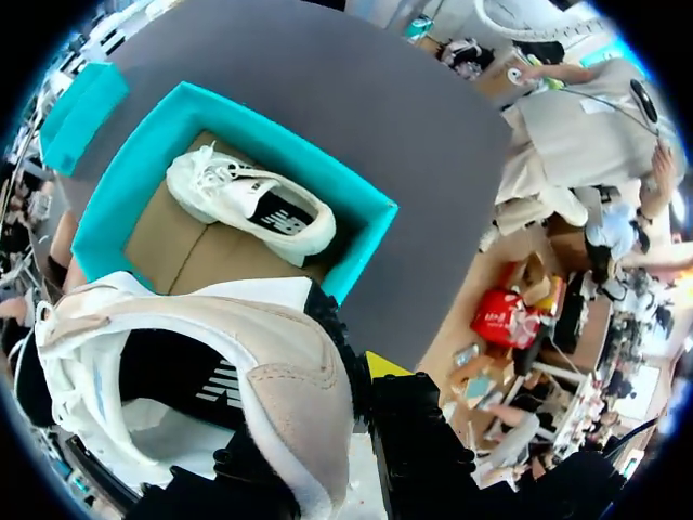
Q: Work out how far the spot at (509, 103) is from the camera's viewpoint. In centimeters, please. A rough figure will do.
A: 124 centimeters from the camera.
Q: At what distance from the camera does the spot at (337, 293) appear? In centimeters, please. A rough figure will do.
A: Roughly 23 centimeters from the viewpoint.
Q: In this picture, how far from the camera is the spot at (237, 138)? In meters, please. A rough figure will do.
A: It's 0.29 meters away.
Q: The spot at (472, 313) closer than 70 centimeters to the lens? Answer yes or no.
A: no
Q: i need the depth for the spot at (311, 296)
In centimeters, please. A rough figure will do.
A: About 12 centimeters.
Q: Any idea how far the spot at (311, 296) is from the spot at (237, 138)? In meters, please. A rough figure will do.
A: Roughly 0.31 meters in a straight line.
